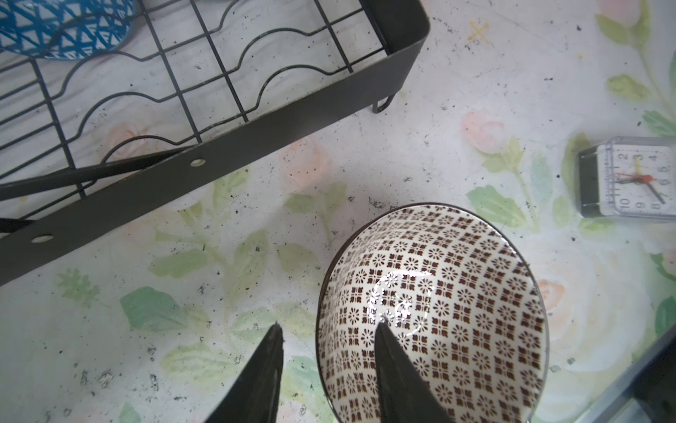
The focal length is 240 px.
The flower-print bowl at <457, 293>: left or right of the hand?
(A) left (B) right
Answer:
B
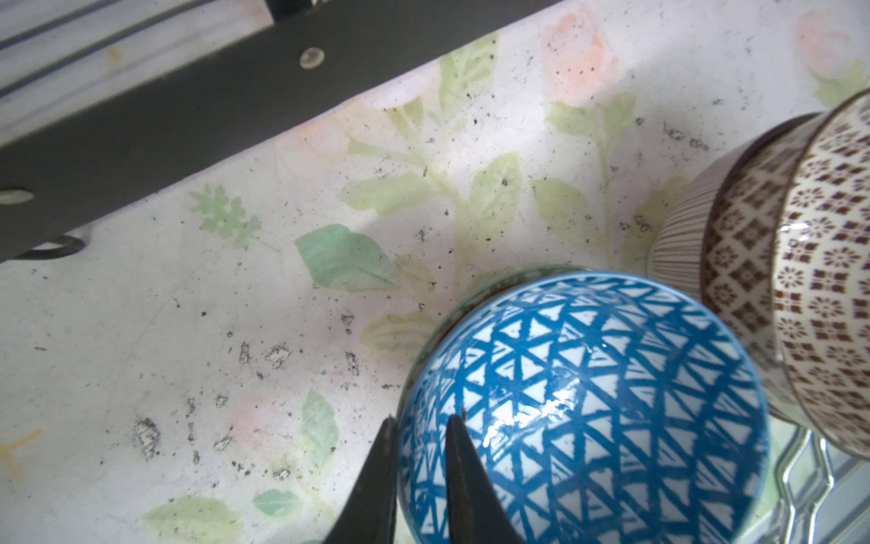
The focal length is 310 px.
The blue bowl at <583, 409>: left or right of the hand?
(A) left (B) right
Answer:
B
